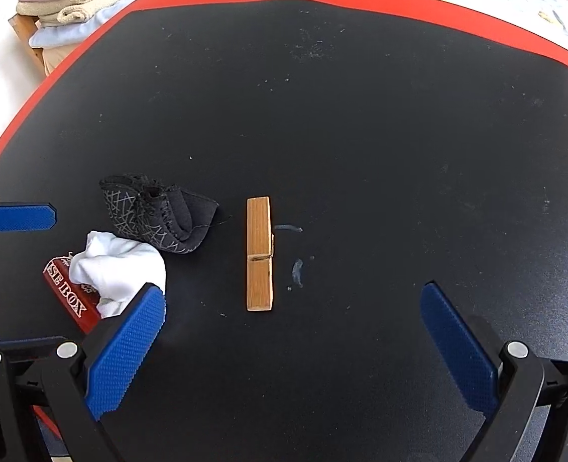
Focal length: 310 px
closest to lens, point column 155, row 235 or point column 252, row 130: Point column 155, row 235.
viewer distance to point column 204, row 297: 6.2 inches.
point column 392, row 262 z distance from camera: 6.0 inches.
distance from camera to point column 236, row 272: 6.4 inches.
